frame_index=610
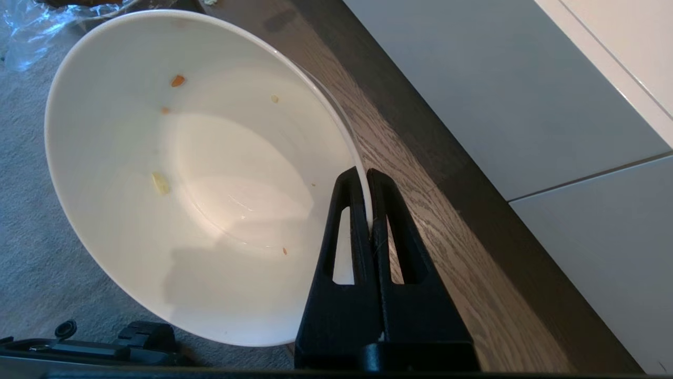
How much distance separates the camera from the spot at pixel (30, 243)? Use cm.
Close to 67.7 centimeters.
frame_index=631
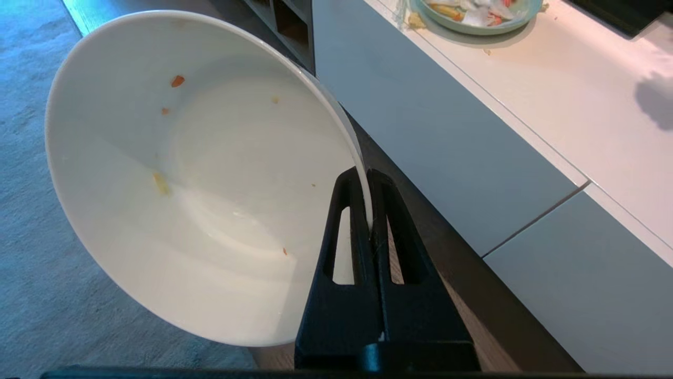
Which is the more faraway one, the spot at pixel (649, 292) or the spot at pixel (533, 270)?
Farther: the spot at pixel (533, 270)
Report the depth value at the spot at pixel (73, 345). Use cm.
Roughly 67.4 centimeters from the viewpoint.
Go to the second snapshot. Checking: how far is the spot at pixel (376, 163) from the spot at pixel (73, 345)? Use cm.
roughly 76.0 centimeters
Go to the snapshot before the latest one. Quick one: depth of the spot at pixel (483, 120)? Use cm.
Roughly 49.6 centimeters from the viewpoint.
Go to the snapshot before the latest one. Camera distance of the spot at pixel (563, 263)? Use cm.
Maybe 55.3 centimeters.
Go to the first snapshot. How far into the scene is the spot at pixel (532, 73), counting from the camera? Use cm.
About 36.9 centimeters.
